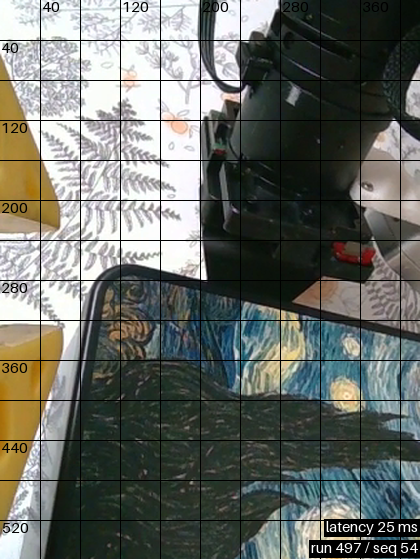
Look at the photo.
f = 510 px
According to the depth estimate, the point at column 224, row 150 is 0.220 m from the camera.
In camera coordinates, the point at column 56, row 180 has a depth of 0.280 m.
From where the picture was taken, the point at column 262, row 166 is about 0.200 m away.
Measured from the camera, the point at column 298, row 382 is 0.184 m away.
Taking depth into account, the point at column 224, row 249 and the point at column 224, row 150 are 0.043 m apart.
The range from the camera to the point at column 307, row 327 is 0.197 m.
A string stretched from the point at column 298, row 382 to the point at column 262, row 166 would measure 0.084 m.
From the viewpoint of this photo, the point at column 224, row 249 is 0.220 m away.
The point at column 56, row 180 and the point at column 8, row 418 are 0.227 m apart.
